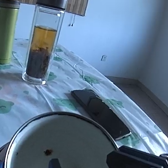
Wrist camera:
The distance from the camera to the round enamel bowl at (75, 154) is 16.0 centimetres.
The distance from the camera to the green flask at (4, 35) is 40.2 centimetres.
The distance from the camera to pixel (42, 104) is 32.7 centimetres.
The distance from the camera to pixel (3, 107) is 27.4 centimetres.
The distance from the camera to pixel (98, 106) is 39.6 centimetres.
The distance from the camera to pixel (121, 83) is 318.8 centimetres.
